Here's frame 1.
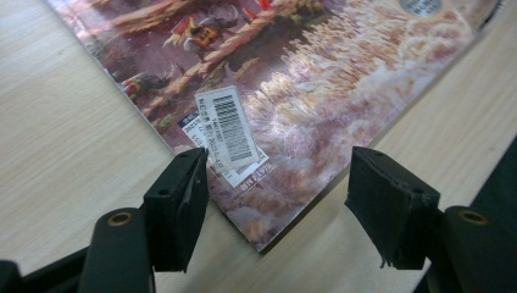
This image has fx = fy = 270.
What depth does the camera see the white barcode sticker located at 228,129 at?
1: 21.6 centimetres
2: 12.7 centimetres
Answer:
2
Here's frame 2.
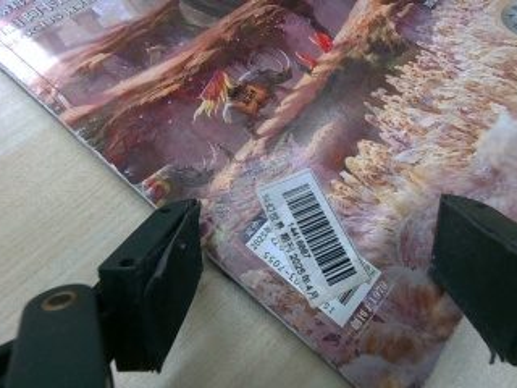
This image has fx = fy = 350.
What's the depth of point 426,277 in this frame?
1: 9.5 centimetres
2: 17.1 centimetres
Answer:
1
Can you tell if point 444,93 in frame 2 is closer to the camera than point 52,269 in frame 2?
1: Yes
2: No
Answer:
2
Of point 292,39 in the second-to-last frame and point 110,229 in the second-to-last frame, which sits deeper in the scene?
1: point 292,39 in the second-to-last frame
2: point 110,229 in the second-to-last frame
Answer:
1
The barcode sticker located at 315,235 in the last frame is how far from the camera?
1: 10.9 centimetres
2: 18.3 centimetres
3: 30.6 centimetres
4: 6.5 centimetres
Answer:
1
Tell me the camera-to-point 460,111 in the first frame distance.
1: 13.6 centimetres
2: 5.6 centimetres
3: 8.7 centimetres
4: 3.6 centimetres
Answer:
1
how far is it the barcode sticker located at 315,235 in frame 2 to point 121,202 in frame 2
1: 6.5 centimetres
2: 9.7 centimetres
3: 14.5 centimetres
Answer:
1
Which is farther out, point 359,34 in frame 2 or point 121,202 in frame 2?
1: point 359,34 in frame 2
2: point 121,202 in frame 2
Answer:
1
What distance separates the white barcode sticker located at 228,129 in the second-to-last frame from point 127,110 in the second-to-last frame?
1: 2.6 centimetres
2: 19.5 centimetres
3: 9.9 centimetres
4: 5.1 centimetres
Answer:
4
